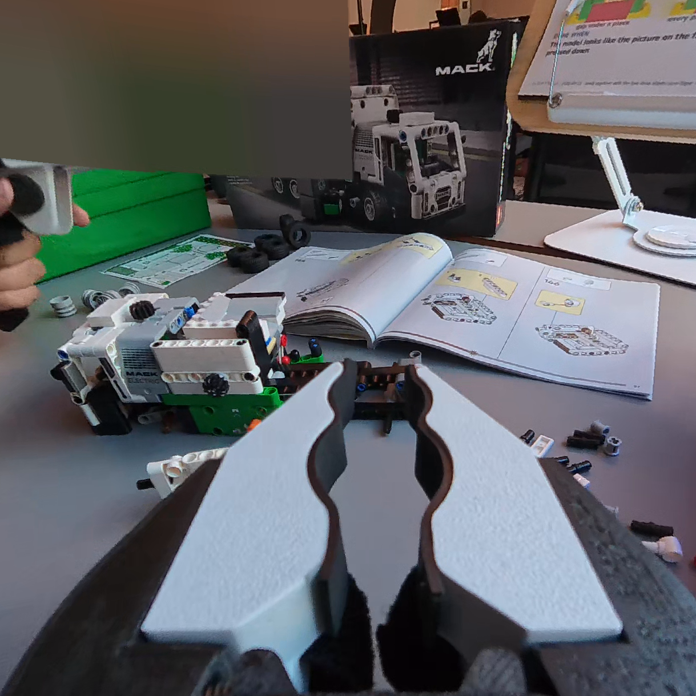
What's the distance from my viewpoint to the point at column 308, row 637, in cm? Maybe 6.7 cm.
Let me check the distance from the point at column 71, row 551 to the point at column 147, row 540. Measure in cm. Best guess: 18.9 cm.
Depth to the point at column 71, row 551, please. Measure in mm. Its depth is about 222 mm.
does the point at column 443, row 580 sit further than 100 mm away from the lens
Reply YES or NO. NO.
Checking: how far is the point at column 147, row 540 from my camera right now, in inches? Roughly 3.0 in.
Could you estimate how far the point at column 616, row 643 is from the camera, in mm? Looks like 54 mm.
